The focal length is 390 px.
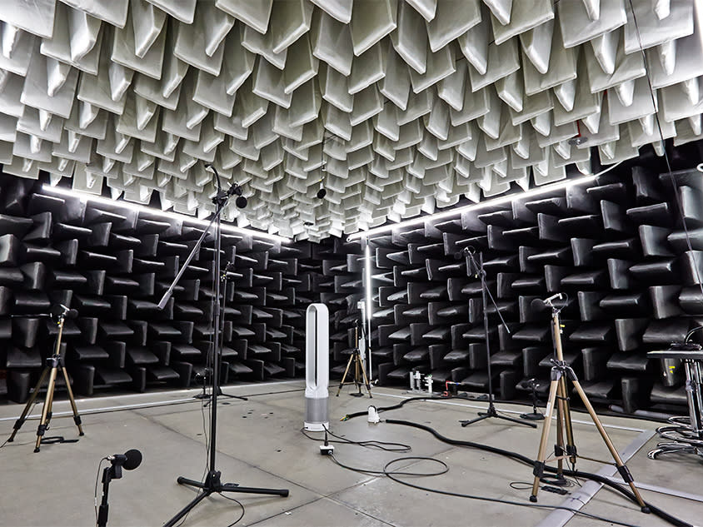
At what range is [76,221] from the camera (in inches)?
199

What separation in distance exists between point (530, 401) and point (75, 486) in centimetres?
452

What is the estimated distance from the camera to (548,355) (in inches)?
184

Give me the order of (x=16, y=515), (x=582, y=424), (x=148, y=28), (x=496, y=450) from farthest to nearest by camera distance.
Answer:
(x=582, y=424), (x=496, y=450), (x=148, y=28), (x=16, y=515)

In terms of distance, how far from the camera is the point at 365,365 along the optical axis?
6.54m

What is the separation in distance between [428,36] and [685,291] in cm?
356

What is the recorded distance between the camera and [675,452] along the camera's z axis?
2.80m

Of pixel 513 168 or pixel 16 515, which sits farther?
pixel 513 168

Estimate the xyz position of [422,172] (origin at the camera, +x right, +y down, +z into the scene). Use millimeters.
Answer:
(811, -1036, 4463)

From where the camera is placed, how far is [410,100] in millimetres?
3371

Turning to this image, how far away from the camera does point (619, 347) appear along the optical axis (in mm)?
4125

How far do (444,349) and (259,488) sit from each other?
164 inches

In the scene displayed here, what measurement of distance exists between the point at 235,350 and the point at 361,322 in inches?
82.2

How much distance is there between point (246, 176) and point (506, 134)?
286 centimetres

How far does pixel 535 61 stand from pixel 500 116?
39.0 inches

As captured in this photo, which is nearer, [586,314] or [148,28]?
[148,28]

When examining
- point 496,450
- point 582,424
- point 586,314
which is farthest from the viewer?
point 586,314

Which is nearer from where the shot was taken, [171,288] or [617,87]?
[171,288]

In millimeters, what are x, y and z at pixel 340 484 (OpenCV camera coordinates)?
(-66, 1276, 2248)

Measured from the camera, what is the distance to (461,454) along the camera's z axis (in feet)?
9.23

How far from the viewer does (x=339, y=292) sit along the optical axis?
757cm

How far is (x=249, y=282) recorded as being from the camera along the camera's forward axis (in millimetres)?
6660

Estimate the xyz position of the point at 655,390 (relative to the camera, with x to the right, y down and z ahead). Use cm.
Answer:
(302, 127, 391)
